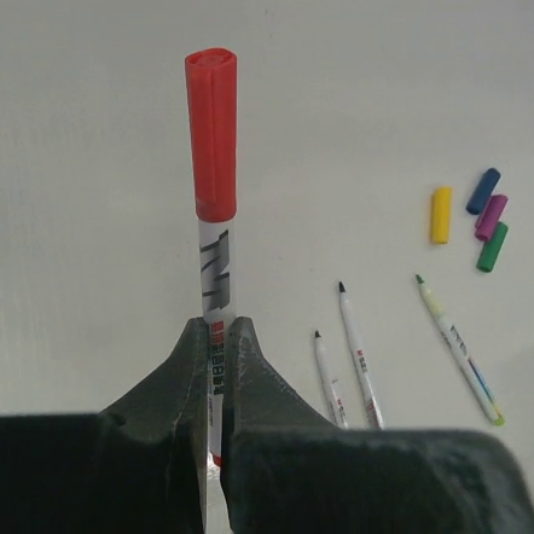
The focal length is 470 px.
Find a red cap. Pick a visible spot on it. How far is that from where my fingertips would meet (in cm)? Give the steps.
Where the fingertips would meet: pixel (222, 327), depth ~ 14.8 cm
Red cap: pixel (212, 69), depth ~ 10.1 cm
Forward = object depth - fingertip depth = 10.1 - 14.8 = -4.7 cm
Right of the fingertips ~ 0.0 cm
Down from the fingertips ~ -6.3 cm
Distance = sqrt(forward**2 + right**2 + down**2) = sqrt((-4.7)**2 + 0.0**2 + (-6.3)**2) = 7.9 cm
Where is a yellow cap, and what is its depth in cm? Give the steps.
Pixel: (442, 196)
Edge pixels: (439, 243), (442, 188)
Span in the image = sqrt((442 - 439)**2 + (243 - 188)**2) = 55 px
Physical span ~ 4.1 cm
Distance = focal length * physical span / span in the image = 470 * 4.1 / 55 = 35.0 cm
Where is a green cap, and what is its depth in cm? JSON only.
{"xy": [491, 249], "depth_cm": 36.3}
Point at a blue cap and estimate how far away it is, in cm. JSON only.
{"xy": [480, 196], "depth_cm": 36.3}
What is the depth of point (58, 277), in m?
0.234
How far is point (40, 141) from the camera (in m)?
0.236
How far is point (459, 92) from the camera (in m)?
0.373
